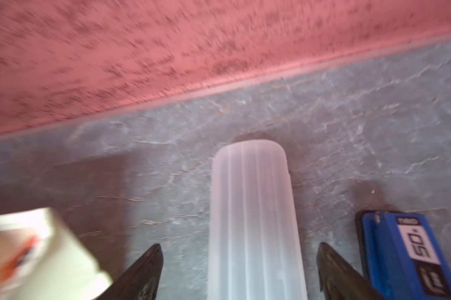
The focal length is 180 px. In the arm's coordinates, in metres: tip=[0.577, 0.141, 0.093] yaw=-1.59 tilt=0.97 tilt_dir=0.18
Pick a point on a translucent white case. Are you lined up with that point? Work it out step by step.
Translucent white case: pixel (249, 219)
Spot straight below the gripper: (256, 255)
Offset right in the picture ≈ -0.004 m
Offset up in the picture ≈ 0.026 m
Picture right, in the arm's axes = (cos(yaw), sin(yaw)) = (cos(-1.59), sin(-1.59)) = (-0.019, -1.000)
Picture up, in the arm's axes = (-sin(yaw), cos(yaw)) = (1.000, -0.019)
Move = offset right * picture right + offset up * picture up = -0.004 * (-0.019, -1.000) + 0.026 * (1.000, -0.019) = (0.026, 0.004) m
Goal = tip + move = (0.577, 0.141) + (0.026, 0.004) = (0.603, 0.145) m
Distance to move = sqrt(0.026^2 + 0.004^2) = 0.026 m
Lined up (within 0.02 m)? 0.026 >= 0.02, so no
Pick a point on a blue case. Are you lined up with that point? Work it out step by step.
Blue case: pixel (409, 260)
Spot straight below the gripper: (256, 255)
Offset right in the picture ≈ 0.094 m
Offset up in the picture ≈ -0.001 m
Picture right, in the arm's axes = (cos(yaw), sin(yaw)) = (cos(-1.59), sin(-1.59)) = (-0.019, -1.000)
Picture up, in the arm's axes = (-sin(yaw), cos(yaw)) = (1.000, -0.019)
Move = offset right * picture right + offset up * picture up = 0.094 * (-0.019, -1.000) + (-0.001) * (1.000, -0.019) = (-0.003, -0.094) m
Goal = tip + move = (0.577, 0.141) + (-0.003, -0.094) = (0.574, 0.047) m
Distance to move = sqrt((-0.003)^2 + (-0.094)^2) = 0.094 m
Lined up (within 0.02 m)? 0.094 >= 0.02, so no
